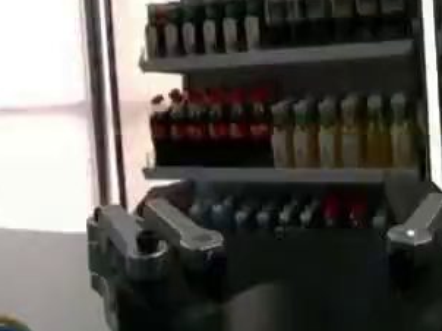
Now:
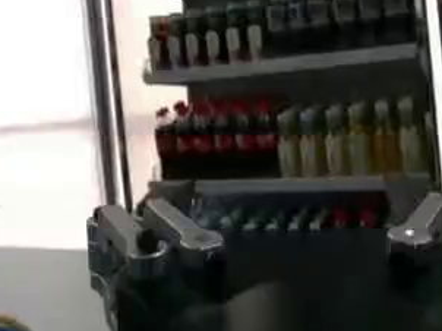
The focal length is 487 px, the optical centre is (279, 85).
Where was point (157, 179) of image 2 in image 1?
[151, 166]
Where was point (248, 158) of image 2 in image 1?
[241, 147]
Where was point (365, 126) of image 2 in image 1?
[357, 120]
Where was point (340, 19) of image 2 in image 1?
[336, 14]
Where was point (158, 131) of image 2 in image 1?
[153, 118]
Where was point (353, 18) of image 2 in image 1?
[350, 13]
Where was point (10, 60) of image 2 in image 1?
[5, 42]
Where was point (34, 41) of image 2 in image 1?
[30, 24]
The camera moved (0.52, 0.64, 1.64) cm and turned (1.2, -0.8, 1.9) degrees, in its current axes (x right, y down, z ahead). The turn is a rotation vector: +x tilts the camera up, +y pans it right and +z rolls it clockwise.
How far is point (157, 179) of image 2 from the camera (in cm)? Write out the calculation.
Match in image 1: (151, 166)
Lens distortion: small
Without the rotation = (151, 166) rotated by (-1.2, 0.8, -1.9) degrees = (161, 180)
Disparity in x = 161 - 157 = 4 px, too small to triangulate
Depth by eye ≈ 162.4 cm
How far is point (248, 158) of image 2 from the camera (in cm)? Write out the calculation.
Match in image 1: (241, 147)
Lens distortion: small
Without the rotation = (241, 147) rotated by (-1.2, 0.8, -1.9) degrees = (250, 158)
Disparity in x = 250 - 248 = 2 px, too small to triangulate
Depth by eye ≈ 153.0 cm
